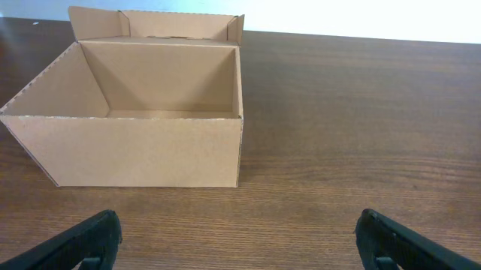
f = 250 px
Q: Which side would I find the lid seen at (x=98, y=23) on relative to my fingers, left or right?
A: left
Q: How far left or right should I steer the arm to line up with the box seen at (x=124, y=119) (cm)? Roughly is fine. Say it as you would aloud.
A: nine centimetres left
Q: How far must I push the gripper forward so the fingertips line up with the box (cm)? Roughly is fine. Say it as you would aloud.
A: eleven centimetres
